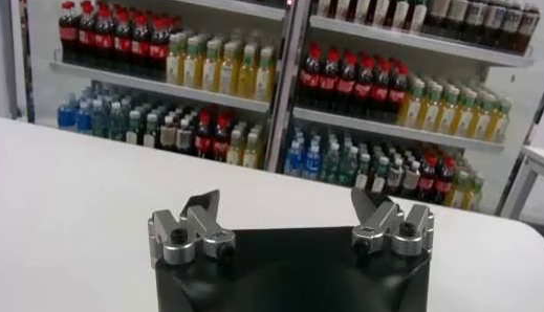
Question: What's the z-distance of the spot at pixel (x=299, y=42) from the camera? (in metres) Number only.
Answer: 1.21

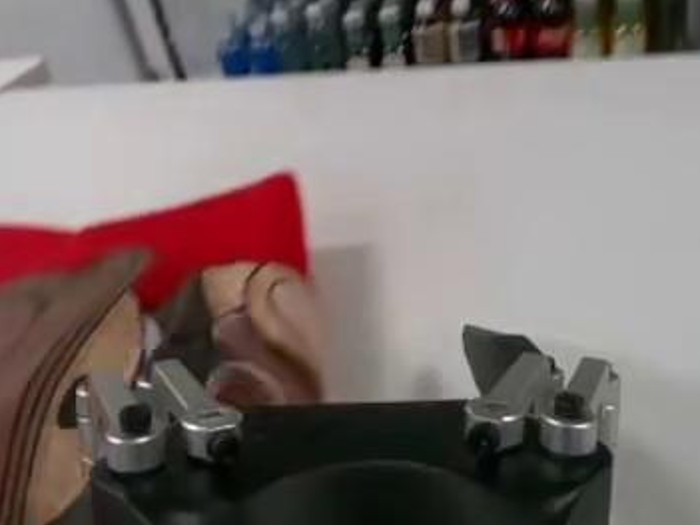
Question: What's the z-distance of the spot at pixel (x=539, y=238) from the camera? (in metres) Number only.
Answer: 0.30

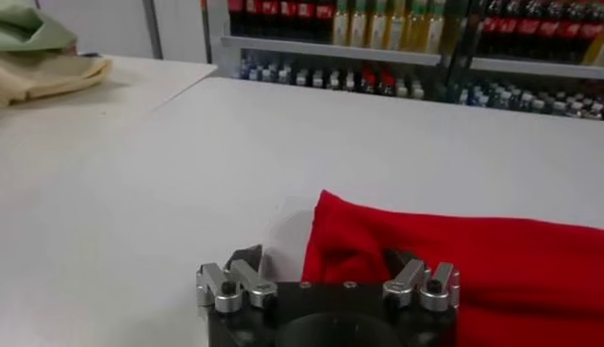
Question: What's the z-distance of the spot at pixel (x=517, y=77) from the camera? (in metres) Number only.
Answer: 1.42

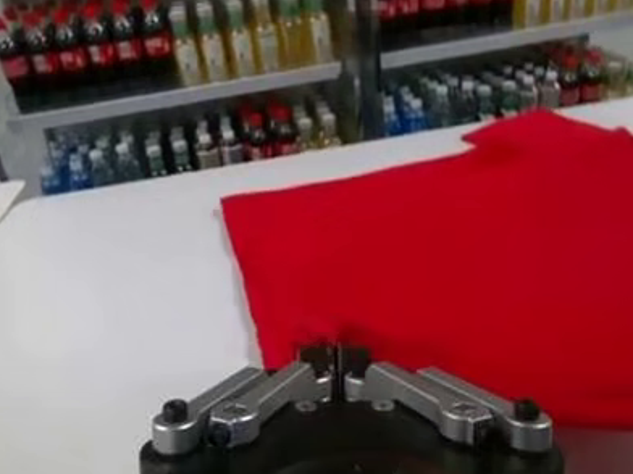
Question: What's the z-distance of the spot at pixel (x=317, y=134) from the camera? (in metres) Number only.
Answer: 1.54

